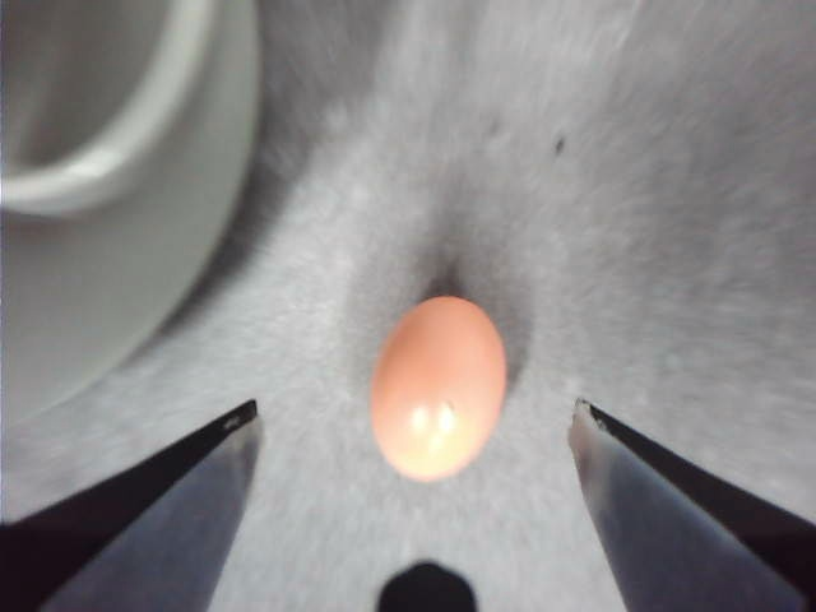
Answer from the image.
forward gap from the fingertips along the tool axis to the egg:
4.1 centimeters
